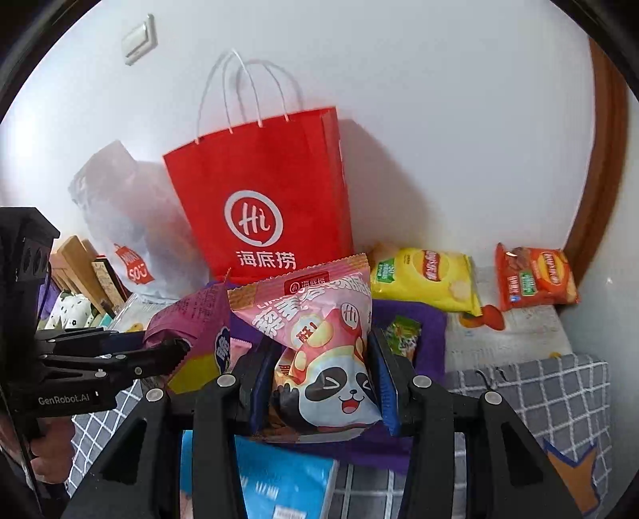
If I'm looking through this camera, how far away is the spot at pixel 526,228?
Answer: 33.0cm.
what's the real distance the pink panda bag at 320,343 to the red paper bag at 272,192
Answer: 22.2cm.
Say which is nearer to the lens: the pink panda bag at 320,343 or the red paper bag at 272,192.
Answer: The pink panda bag.
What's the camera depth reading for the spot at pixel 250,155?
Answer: 24.1cm.
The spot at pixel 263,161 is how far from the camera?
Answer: 24.3cm.
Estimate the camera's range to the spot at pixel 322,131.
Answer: 20.7cm.
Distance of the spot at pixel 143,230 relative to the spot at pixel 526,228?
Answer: 64.9cm.
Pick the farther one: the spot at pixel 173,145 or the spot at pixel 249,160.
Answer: The spot at pixel 173,145.
